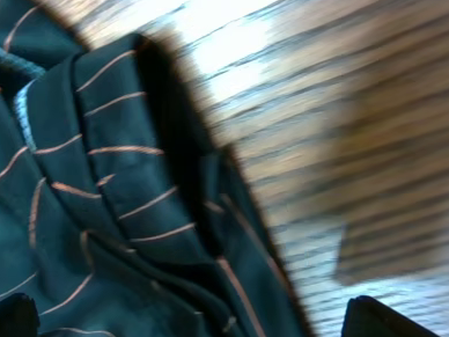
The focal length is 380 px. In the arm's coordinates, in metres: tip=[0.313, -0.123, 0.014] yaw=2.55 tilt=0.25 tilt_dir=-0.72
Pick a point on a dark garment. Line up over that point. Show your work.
Dark garment: pixel (39, 183)
Spot straight below the gripper: (200, 285)
Gap right in the picture ≈ -0.038 m
Gap up in the picture ≈ 0.033 m
Picture right, in the arm's axes = (cos(yaw), sin(yaw)) = (cos(2.55), sin(2.55)) = (-0.830, 0.558)
Picture up, in the arm's axes = (-sin(yaw), cos(yaw)) = (-0.558, -0.830)
Move = gap right · picture right + gap up · picture up = -0.038 · (-0.830, 0.558) + 0.033 · (-0.558, -0.830) = (0.013, -0.049) m
New position = tip + move = (0.313, -0.123) + (0.013, -0.049) = (0.326, -0.172) m
Length of the move = √(0.013² + (-0.049)²) = 0.051 m
Lined up already (within 0.02 m)? 0.051 ≥ 0.02, so no
